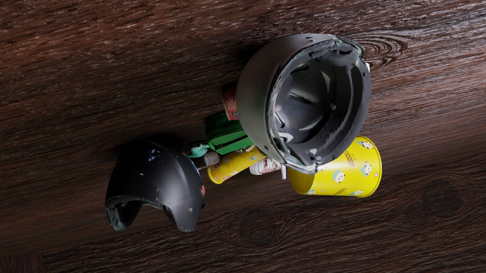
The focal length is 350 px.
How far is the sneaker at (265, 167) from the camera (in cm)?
119.8
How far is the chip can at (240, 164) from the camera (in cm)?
108.8
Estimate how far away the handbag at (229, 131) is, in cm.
83.9
